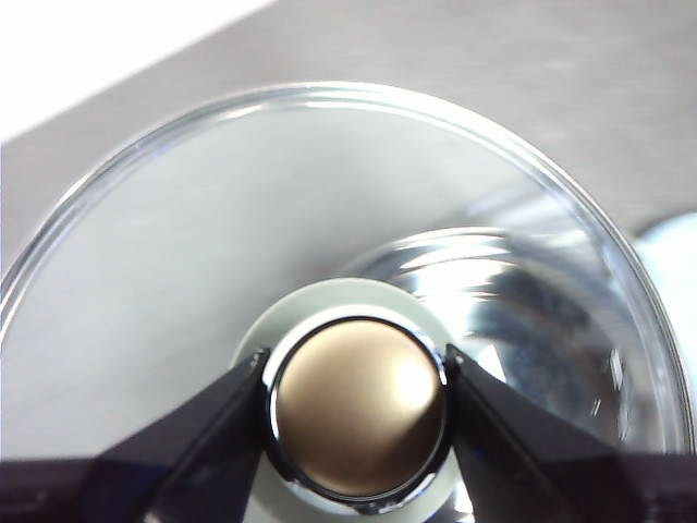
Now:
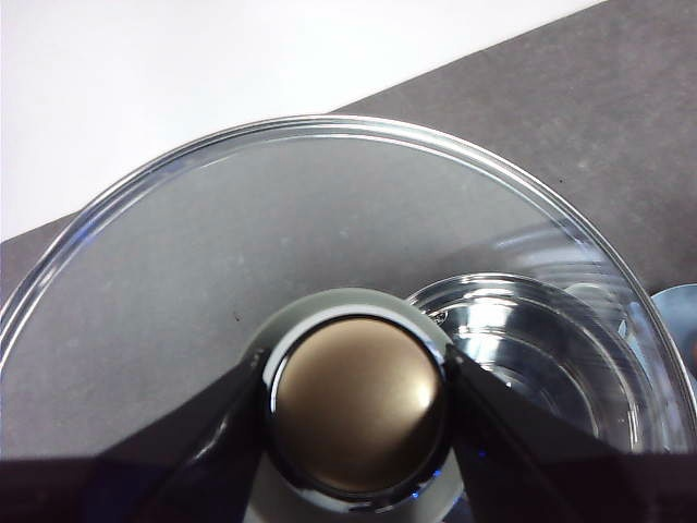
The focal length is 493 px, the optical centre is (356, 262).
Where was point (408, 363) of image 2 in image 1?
moved
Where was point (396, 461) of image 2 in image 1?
moved
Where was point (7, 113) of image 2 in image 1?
out of view
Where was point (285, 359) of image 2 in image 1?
moved
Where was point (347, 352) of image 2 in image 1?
moved
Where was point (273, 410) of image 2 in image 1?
moved
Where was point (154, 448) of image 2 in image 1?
on the gripper
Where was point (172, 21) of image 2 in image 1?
out of view
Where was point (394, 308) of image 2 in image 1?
moved
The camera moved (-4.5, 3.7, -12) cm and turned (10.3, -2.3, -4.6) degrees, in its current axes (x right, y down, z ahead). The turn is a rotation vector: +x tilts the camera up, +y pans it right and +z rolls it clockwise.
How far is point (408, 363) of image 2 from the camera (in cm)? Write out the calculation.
In image 1: it moved, so can't triangulate
Depth ~ 10.7 cm
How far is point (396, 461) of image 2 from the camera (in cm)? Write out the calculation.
In image 1: it moved, so can't triangulate
Depth ~ 10.2 cm
